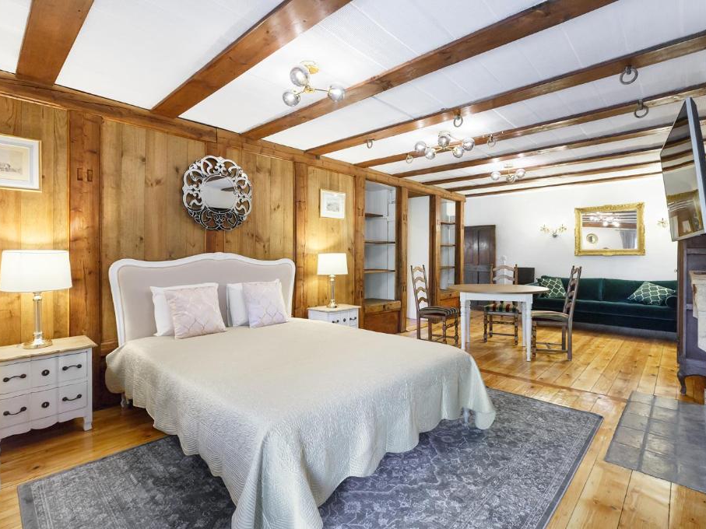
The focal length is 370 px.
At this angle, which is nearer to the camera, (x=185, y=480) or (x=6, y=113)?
(x=185, y=480)

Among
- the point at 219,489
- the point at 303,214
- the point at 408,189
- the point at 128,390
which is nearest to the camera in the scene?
the point at 219,489

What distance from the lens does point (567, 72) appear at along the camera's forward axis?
253 centimetres

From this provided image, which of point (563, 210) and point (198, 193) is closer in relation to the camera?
point (198, 193)

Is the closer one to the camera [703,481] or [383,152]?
[703,481]

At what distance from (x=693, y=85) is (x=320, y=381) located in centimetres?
342

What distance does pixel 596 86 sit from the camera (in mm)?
2759

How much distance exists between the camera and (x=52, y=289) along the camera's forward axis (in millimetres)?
2452

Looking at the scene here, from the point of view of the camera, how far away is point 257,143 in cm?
402

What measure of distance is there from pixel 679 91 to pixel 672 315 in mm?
3676

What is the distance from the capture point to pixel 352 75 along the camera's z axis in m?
2.60

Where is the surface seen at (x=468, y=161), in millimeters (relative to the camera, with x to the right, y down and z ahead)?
(1549, -1383, 4936)

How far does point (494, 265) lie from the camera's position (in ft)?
26.3

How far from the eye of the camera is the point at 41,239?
279 centimetres

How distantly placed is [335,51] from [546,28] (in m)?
1.19

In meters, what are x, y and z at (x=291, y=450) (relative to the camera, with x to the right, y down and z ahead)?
(-0.24, 0.72, 1.45)

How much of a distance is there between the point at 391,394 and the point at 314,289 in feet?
9.27

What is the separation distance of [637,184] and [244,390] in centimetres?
734

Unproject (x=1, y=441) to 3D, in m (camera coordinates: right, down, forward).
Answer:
(-2.30, 1.16, 2.51)

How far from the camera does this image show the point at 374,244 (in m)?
6.29

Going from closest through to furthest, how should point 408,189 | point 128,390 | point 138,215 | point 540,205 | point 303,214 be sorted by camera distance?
point 128,390 → point 138,215 → point 303,214 → point 408,189 → point 540,205

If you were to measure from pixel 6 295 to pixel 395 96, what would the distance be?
320cm

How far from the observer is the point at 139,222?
10.7 ft
